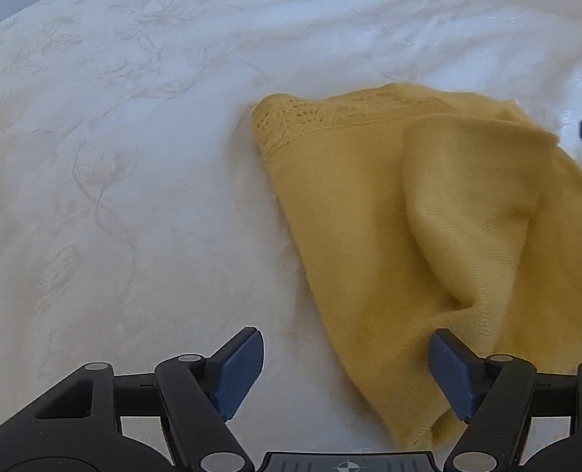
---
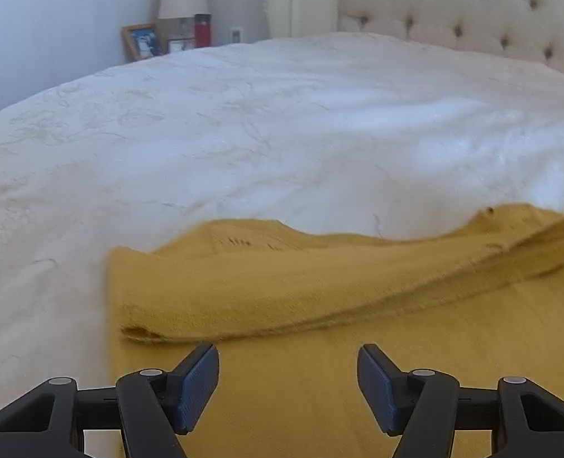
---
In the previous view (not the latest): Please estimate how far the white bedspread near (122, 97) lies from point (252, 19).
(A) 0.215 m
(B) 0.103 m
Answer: (A)
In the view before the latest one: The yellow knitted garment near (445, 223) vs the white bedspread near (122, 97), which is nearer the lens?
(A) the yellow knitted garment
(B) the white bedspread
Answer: (A)
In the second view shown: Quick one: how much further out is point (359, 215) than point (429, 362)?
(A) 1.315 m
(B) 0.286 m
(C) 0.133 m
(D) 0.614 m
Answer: (C)
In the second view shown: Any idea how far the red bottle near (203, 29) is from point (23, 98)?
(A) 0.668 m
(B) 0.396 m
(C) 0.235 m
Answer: (A)
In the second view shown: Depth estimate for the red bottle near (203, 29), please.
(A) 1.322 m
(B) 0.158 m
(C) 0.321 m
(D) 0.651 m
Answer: (A)
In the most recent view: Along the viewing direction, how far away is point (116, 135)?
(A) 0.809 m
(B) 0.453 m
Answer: (B)
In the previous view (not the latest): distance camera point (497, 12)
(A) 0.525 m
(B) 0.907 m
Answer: (A)
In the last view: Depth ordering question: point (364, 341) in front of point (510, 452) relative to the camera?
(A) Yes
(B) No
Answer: (B)
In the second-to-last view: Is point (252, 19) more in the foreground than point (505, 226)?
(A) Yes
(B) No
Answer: (B)
